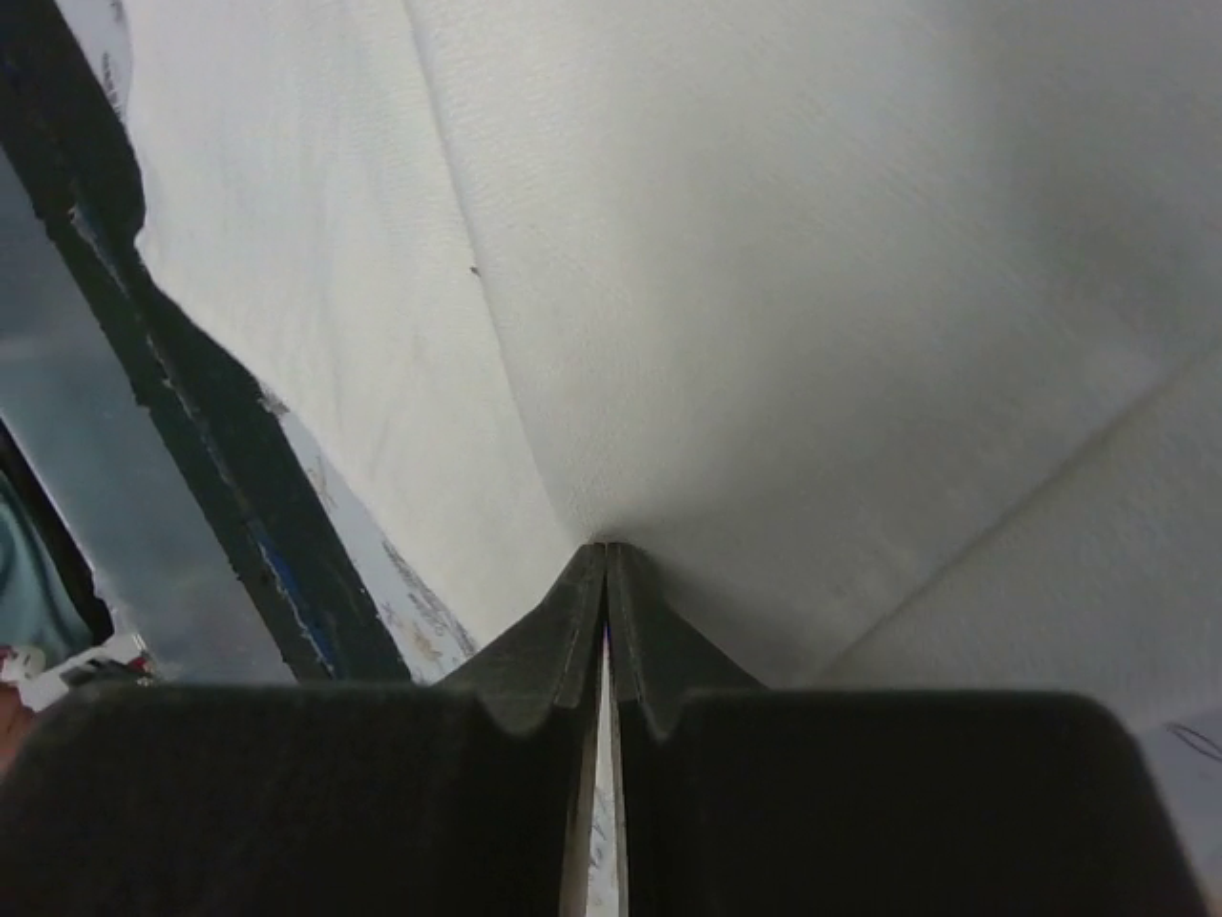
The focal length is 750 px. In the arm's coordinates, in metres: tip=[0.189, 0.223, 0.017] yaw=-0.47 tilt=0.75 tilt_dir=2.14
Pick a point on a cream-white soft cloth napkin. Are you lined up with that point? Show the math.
Cream-white soft cloth napkin: pixel (821, 300)
Where the gripper would land, going straight down: (622, 550)
Error right in the image ≈ 0.036 m
Error up in the image ≈ 0.059 m
Image right, in the arm's axes = (cos(yaw), sin(yaw)) = (cos(-0.47), sin(-0.47)) = (0.892, -0.453)
Image up, in the arm's axes = (-sin(yaw), cos(yaw)) = (0.453, 0.892)
Move = error right × image right + error up × image up = 0.036 × (0.892, -0.453) + 0.059 × (0.453, 0.892) = (0.059, 0.036) m
Goal = tip + move = (0.189, 0.223) + (0.059, 0.036) = (0.248, 0.259) m
Distance to move = √(0.059² + 0.036²) = 0.069 m
Lined up (within 0.02 m)? 0.069 ≥ 0.02, so no
